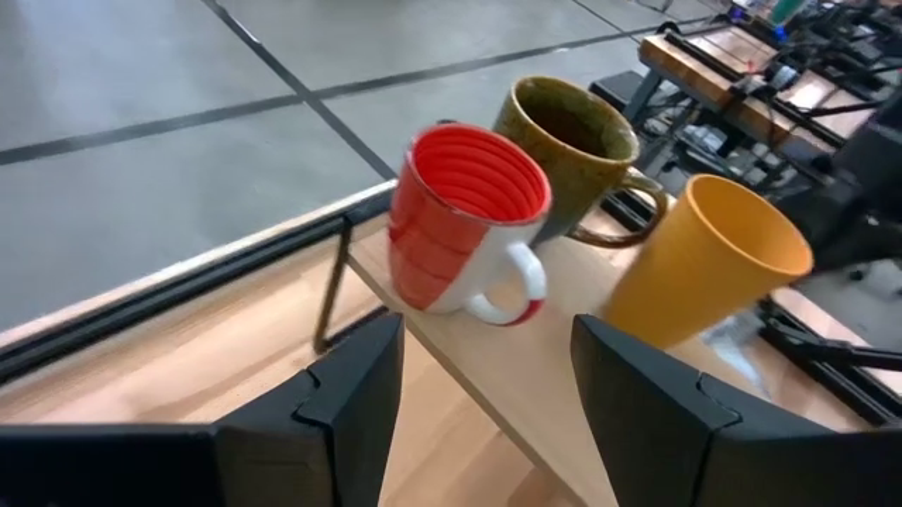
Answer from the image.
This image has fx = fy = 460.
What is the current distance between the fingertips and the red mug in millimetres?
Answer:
127mm
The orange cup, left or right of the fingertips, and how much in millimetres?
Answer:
142mm right
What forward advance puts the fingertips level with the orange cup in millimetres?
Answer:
162mm
